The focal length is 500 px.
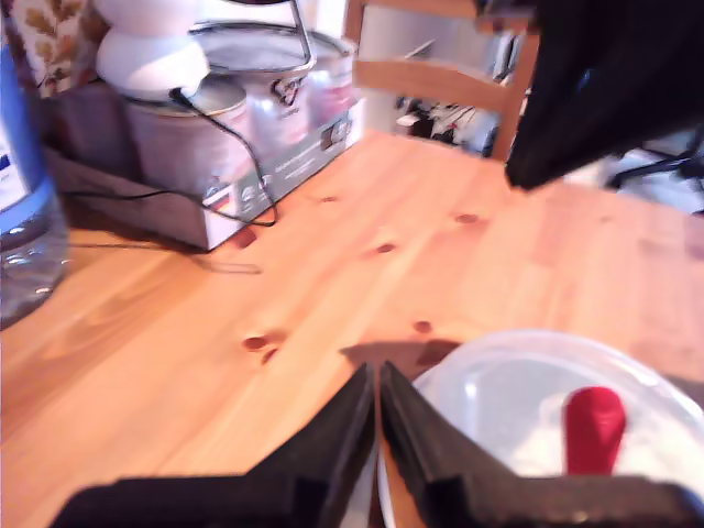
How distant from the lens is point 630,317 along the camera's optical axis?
43.2 centimetres

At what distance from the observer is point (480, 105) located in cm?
86.3

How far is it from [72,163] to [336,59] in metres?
0.287

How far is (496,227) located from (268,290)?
0.255 metres

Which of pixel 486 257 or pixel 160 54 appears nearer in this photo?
pixel 160 54

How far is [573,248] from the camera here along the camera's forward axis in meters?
0.510

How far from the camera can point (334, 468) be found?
8.1cm

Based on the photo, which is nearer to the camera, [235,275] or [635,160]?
[235,275]

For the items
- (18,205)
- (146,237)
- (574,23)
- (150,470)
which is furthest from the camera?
(146,237)

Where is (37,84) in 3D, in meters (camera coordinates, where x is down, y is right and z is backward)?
(-0.146, -0.251, -0.384)

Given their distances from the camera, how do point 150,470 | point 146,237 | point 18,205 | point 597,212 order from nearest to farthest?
1. point 150,470
2. point 18,205
3. point 146,237
4. point 597,212

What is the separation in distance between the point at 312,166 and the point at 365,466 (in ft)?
1.633

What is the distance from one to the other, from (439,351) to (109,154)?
0.340 m

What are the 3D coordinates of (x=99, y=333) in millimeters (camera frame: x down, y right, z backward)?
(45, -195, -368)

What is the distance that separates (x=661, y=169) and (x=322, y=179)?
2.317m

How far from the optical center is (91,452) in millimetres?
294

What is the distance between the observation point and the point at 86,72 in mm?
407

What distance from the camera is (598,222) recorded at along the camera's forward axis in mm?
554

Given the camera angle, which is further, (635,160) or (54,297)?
(635,160)

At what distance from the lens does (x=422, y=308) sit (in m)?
0.419

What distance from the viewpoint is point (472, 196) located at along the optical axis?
1.898ft

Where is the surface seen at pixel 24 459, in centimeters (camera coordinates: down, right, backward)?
(10.7, -19.5, -28.7)

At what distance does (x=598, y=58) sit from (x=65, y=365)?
0.361 m
